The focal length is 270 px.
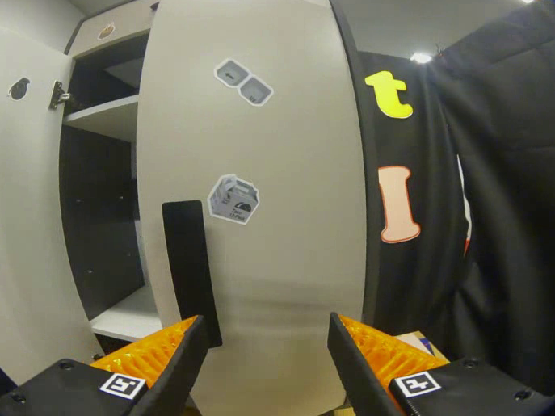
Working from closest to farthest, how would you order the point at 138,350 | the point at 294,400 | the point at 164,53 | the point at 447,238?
the point at 138,350 < the point at 164,53 < the point at 294,400 < the point at 447,238

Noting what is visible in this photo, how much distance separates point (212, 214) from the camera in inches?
11.43

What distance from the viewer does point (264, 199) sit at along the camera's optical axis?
0.29 metres

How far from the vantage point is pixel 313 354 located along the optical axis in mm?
314

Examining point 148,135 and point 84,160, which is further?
point 84,160

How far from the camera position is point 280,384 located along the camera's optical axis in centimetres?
31.8

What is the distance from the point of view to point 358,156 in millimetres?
293

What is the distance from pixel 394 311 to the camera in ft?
2.84

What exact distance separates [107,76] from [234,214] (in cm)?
51.9

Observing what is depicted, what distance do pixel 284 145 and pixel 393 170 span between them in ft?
2.38

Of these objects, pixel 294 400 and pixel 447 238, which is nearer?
pixel 294 400

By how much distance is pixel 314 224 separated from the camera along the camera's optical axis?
0.974 ft

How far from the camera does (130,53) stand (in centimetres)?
36.5

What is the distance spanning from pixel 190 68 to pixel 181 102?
5.9 cm

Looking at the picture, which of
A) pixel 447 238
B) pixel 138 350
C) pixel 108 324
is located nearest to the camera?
pixel 138 350

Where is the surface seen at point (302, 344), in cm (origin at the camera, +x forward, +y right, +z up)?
(31.1, 3.7, -21.6)

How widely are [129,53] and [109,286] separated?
59.7 centimetres

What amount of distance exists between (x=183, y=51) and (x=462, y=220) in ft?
3.62

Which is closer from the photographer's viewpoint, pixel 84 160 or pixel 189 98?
pixel 189 98

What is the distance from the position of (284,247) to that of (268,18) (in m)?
0.37

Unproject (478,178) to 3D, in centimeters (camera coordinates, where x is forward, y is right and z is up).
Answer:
(73.9, 75.4, 12.8)

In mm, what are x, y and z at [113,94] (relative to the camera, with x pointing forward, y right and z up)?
(475, -397, 319)

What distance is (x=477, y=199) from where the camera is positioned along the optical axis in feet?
2.49
